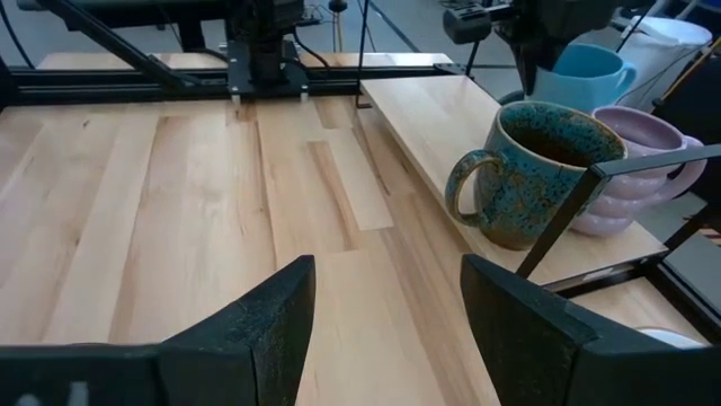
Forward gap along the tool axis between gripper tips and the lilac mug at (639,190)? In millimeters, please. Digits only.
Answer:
210
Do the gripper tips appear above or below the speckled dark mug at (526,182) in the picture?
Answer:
below
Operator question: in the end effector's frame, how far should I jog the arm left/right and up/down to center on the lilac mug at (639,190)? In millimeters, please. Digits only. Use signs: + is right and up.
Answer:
(239, -44)
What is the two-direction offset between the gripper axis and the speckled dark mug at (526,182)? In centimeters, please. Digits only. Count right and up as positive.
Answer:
(11.8, -2.5)
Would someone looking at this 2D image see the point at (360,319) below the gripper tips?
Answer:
yes
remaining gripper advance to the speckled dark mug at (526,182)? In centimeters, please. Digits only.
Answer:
17.0
